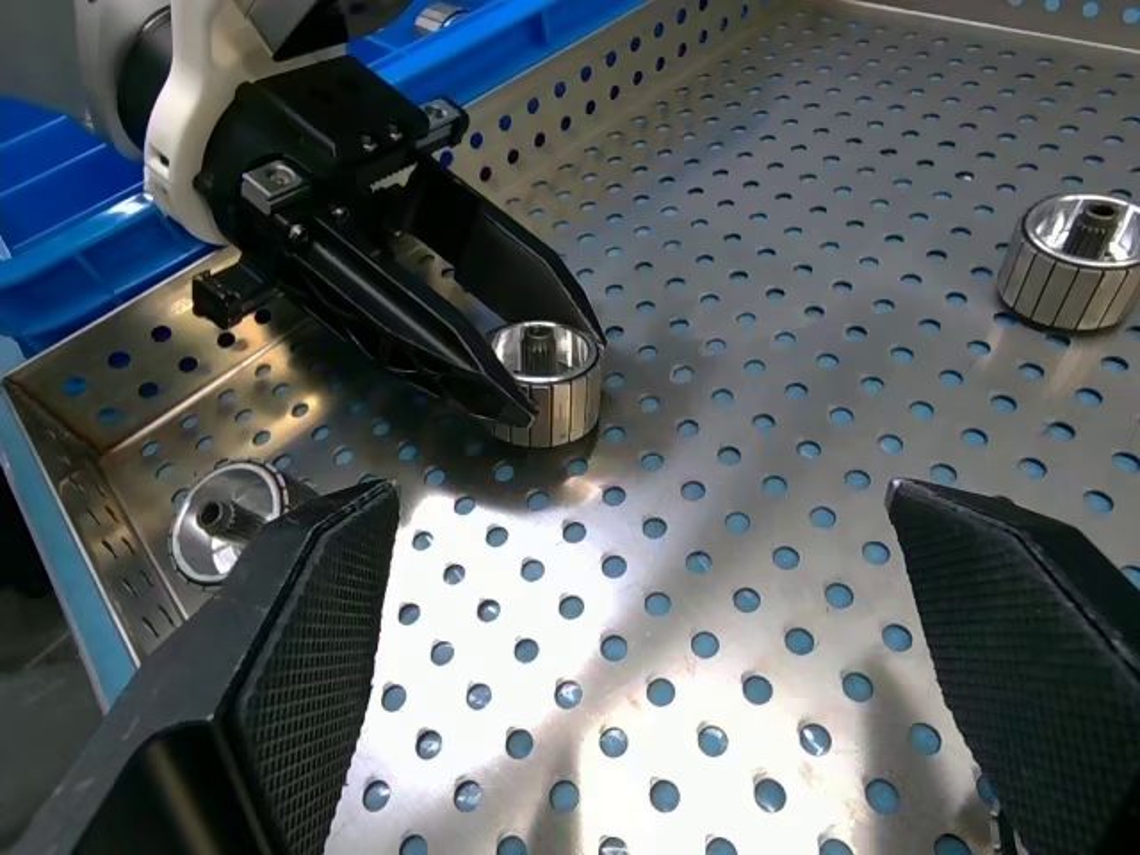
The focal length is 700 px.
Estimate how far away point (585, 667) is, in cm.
16.6
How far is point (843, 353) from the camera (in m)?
0.21
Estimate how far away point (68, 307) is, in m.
0.22
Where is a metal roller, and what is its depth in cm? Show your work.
Position in the image: (1071, 271)
Endpoints: (1068, 195), (1068, 328)
Span in pixels = 328 - 195 = 133 px
Physical span: about 3.9 cm
Depth = focal length * physical span / span in pixels = 700 * 3.9 / 133 = 20.5 cm
